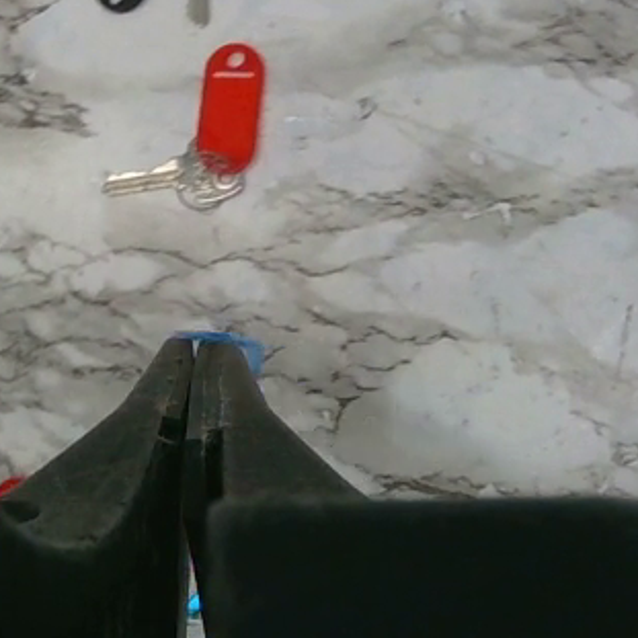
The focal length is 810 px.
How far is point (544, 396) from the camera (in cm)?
25.0
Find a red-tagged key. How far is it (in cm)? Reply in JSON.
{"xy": [234, 70], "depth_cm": 29.0}
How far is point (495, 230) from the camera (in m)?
0.261
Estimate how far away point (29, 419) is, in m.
0.294
